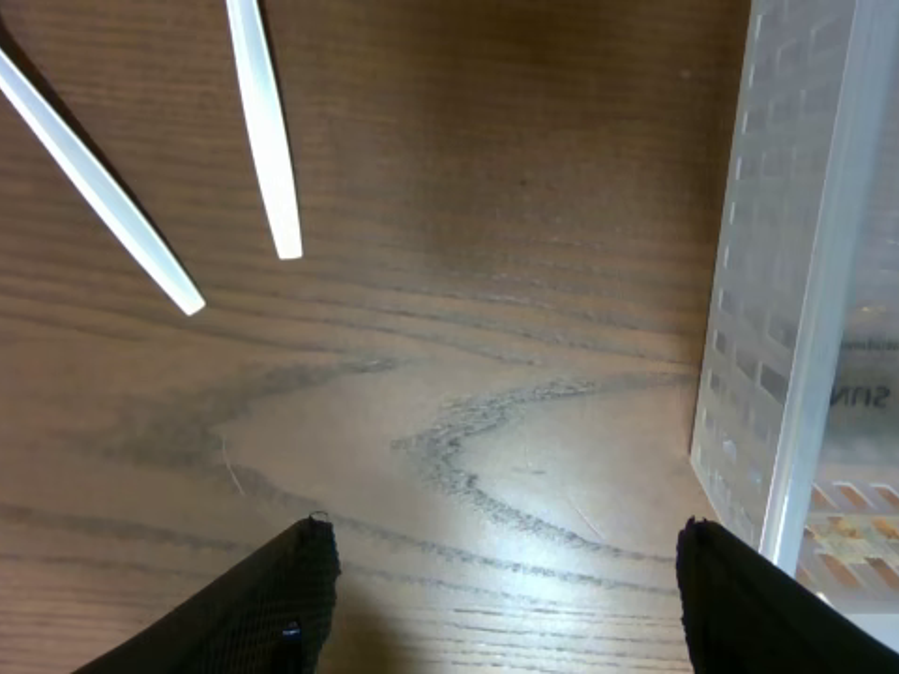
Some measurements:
**Which is the shorter reach from the fingertips, the spoon at pixel [44, 120] or the white handle at pixel [253, 58]?**
white handle

